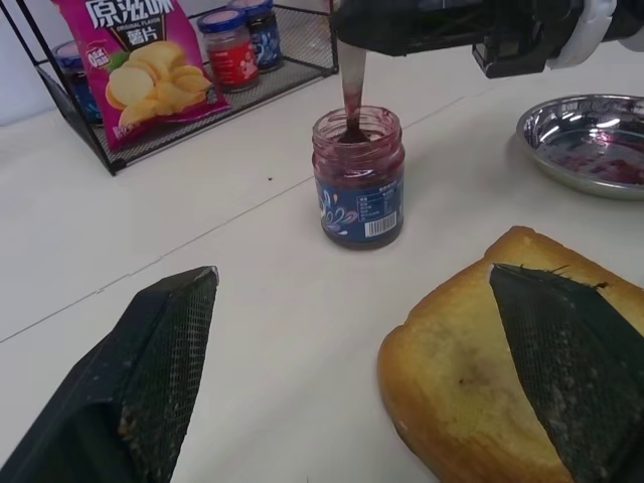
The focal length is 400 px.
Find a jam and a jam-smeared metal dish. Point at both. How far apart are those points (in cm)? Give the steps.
Jam: pixel (359, 181), depth ≈ 23.1 cm
Jam-smeared metal dish: pixel (543, 112), depth ≈ 33.5 cm
Difference in the image plane ≈ 18.2 cm
Depth difference = 33.5 - 23.1 = 10.4 cm
Total distance = √(difference in the image plane² + depth difference²) = √(18.2² + 10.4²) = 21.0 cm
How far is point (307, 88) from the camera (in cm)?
49.4
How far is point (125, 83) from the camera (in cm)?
38.0
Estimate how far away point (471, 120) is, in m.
0.388
